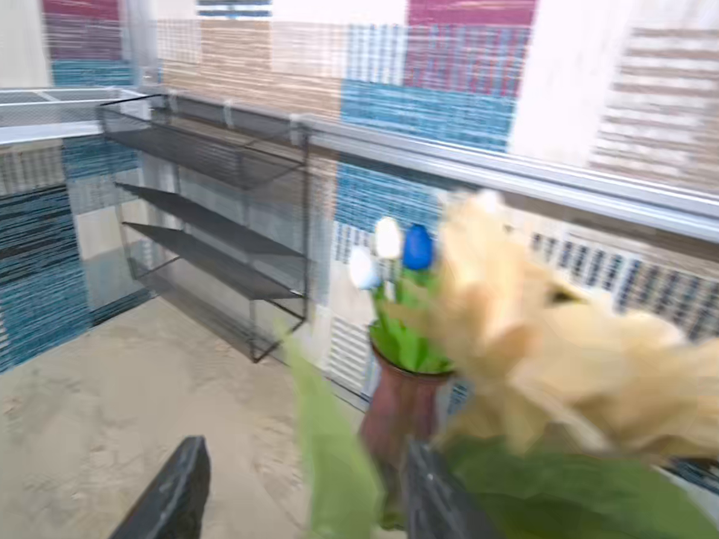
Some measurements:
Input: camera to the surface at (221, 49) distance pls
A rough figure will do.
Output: It's 23 inches away.
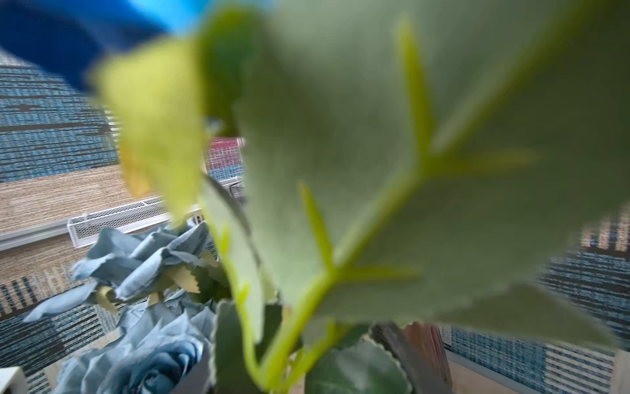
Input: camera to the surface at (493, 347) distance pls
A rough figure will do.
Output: It's 17 inches away.
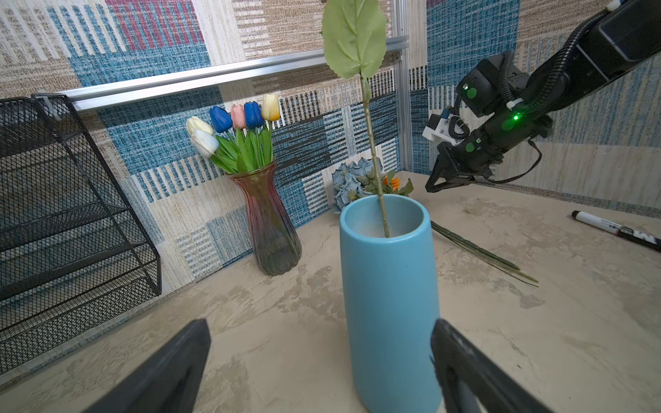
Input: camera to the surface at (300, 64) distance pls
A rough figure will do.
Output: It's 21 inches away.
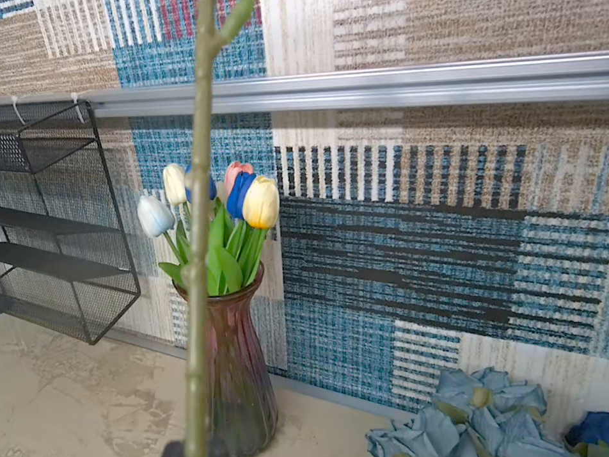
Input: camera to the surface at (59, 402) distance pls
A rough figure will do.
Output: It's 22 inches away.
